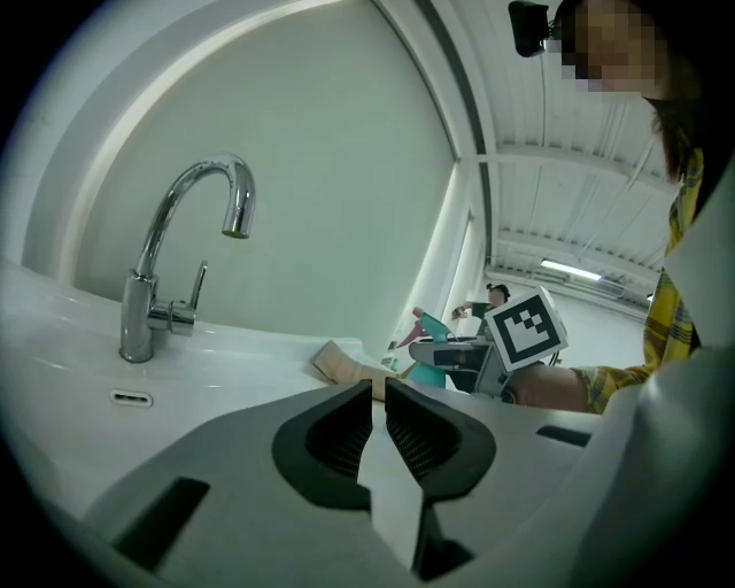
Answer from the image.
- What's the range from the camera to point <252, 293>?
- 44.2 centimetres
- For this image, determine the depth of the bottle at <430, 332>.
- 24.5 centimetres
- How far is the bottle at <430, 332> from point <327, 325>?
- 55.6 centimetres
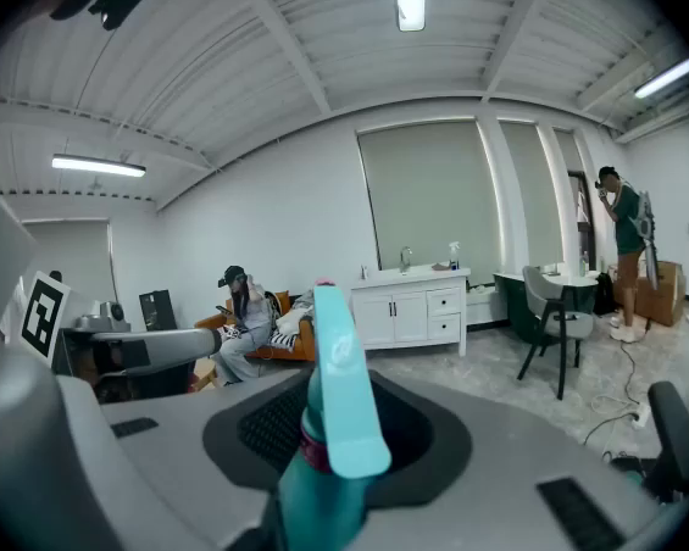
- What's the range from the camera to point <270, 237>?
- 225.2 centimetres
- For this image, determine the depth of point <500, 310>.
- 174.6 centimetres
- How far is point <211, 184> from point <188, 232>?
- 94.9 centimetres
